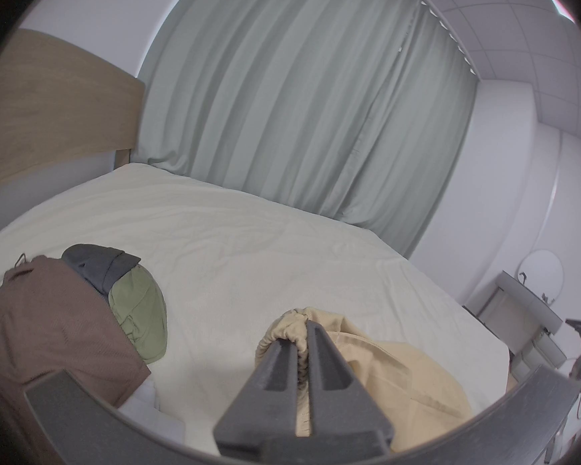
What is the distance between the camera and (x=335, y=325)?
0.342 ft

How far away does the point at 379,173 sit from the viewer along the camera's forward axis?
128.1 centimetres

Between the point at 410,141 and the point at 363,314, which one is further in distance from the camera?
the point at 410,141

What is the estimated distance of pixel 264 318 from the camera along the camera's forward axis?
309mm

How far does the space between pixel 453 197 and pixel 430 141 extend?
2.351 feet

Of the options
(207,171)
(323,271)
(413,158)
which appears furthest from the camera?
(413,158)

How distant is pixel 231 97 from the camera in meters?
0.829

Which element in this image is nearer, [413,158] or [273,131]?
[273,131]

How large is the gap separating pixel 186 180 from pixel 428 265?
2.388 meters

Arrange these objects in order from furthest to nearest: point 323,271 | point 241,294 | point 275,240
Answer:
point 275,240
point 323,271
point 241,294

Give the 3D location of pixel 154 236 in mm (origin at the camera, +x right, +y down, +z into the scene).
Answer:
(-348, 11, 378)

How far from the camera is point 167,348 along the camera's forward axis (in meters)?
0.189

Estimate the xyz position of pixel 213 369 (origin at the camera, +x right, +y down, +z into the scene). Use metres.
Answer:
(-0.108, 0.188, 0.189)

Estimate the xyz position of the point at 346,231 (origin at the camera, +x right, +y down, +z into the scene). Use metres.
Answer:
(0.383, -0.007, 1.157)

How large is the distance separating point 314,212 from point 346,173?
15.22 inches

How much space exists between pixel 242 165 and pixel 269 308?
3.135ft

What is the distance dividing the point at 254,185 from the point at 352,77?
1040 millimetres

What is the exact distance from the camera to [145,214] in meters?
0.438

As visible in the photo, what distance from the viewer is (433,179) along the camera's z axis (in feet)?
4.712

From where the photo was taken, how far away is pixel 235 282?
369mm

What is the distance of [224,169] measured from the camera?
1.020 m

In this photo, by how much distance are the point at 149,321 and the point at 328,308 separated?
363mm

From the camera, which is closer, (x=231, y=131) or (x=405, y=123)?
(x=231, y=131)
